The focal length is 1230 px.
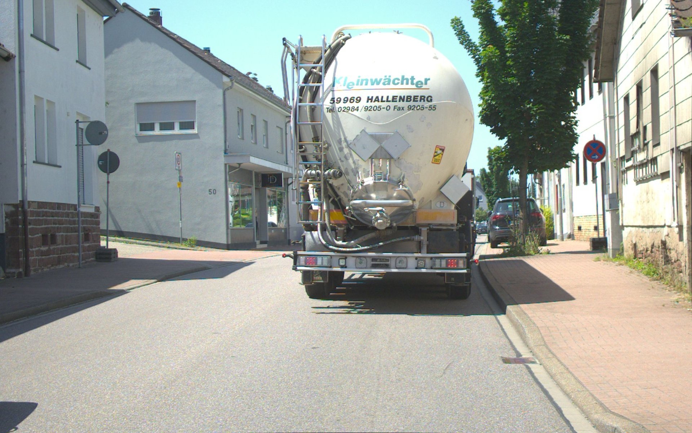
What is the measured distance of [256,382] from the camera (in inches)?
408

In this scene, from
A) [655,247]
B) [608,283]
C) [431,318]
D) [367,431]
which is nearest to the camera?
[367,431]

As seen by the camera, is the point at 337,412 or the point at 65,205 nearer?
the point at 337,412

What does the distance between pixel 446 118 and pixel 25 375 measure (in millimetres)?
6912

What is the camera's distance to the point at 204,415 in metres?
8.80

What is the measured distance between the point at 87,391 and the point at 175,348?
2.78 meters

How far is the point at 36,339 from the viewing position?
1447 cm

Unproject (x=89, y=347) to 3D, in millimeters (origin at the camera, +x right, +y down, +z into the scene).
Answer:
(-2774, 1465, 13470)

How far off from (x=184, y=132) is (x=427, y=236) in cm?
3061

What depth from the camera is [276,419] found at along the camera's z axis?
339 inches

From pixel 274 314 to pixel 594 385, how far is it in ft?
22.6

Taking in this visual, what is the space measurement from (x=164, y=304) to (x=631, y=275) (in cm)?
782

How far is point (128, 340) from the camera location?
13.9m

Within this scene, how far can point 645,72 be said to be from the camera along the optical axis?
72.1 feet

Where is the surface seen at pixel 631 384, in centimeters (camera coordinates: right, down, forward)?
(231, 137, 992)

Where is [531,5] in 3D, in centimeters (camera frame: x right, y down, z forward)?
(445, -483, 2917)

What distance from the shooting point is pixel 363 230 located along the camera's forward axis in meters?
16.6

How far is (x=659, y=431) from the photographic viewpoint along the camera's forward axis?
7.60 m

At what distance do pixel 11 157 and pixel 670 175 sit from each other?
45.0 ft

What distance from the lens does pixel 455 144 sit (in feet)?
53.1

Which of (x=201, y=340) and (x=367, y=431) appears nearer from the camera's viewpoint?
(x=367, y=431)

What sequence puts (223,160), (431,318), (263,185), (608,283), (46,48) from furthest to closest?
(263,185), (223,160), (46,48), (608,283), (431,318)

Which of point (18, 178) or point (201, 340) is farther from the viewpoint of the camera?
point (18, 178)
